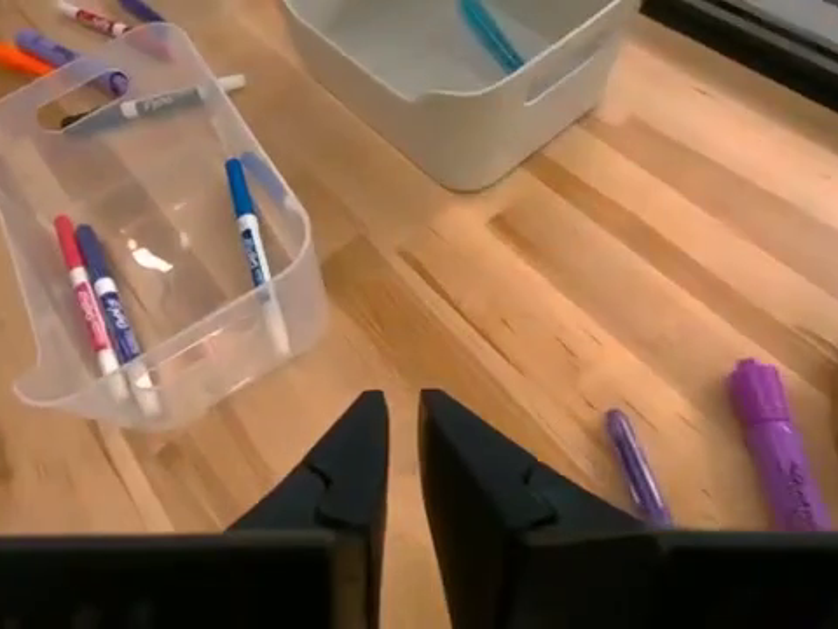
[request] Tap the purple marker near column 774, row 442 on its left side, camera view. Does the purple marker near column 774, row 442 end up closer or farther, relative to the thin blue marker near column 107, row 299?
[reply] Farther.
[request] From the camera's view, which side of the purple marker near column 774, row 442 should you push, left or right, to slide it away from the thin blue marker near column 107, row 299?
[reply] Left.
